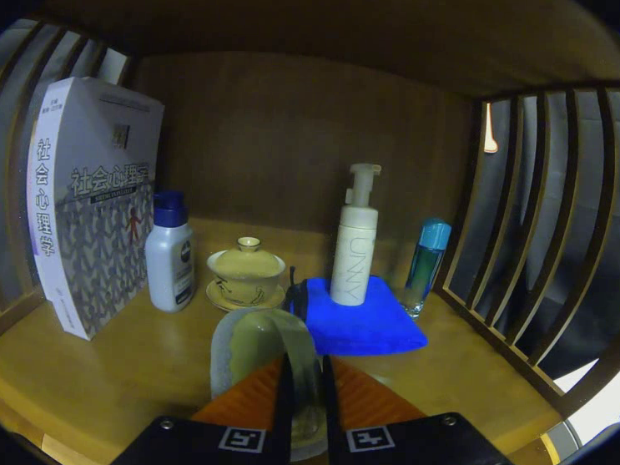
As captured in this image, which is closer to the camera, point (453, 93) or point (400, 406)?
point (400, 406)

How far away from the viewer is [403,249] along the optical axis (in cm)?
38.4

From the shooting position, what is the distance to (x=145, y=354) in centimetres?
17.7

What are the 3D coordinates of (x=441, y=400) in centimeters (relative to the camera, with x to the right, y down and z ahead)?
(11.2, 15.9, 16.7)

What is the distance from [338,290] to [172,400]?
0.697 ft

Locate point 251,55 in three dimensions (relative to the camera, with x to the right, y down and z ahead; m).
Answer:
(-0.077, -0.277, 0.290)

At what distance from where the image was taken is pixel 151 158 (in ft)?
0.863

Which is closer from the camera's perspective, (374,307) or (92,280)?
(92,280)

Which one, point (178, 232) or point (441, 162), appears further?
point (441, 162)

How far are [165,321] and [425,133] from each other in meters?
0.418

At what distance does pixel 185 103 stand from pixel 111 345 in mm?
337

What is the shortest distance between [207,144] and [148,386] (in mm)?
314

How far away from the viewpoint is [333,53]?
0.923 ft

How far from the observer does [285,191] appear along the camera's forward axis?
34.7 centimetres

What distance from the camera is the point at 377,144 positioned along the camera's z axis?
1.117 ft

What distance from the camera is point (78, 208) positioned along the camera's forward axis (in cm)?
15.2

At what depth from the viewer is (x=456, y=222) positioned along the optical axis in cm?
37.3

